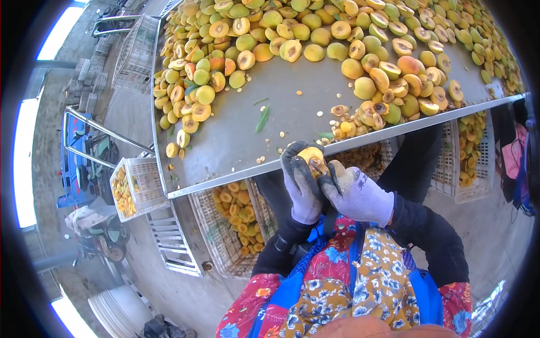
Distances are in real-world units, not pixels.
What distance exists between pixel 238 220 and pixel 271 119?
63.5 centimetres

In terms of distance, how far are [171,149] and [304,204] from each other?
538mm

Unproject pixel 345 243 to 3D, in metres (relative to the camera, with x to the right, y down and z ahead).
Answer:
(0.139, 0.155, 0.310)

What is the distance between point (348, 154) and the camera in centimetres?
69.8

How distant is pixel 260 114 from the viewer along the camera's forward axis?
468 millimetres

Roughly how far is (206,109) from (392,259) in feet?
1.959

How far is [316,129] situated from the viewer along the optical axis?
428 mm

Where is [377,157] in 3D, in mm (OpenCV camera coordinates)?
(449, -44, 682)

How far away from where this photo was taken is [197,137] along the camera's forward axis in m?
0.550

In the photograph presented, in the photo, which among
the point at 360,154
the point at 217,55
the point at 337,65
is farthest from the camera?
the point at 360,154

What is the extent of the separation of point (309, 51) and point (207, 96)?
33.6 cm

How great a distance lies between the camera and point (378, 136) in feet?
1.105

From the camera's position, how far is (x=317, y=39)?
14.83 inches

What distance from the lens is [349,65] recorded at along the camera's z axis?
352mm

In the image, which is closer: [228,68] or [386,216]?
[386,216]

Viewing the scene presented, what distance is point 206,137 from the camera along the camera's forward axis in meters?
0.536

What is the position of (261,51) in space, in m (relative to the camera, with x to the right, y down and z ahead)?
(-0.048, -0.343, 0.426)

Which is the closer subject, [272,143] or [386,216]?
[386,216]

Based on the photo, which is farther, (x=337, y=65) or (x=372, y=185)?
(x=337, y=65)

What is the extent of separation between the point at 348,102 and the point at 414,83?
0.664ft

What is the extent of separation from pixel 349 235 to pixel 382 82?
36.4cm

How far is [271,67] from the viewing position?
45.1 cm

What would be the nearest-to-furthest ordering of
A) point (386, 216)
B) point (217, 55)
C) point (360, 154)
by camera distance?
point (386, 216), point (217, 55), point (360, 154)
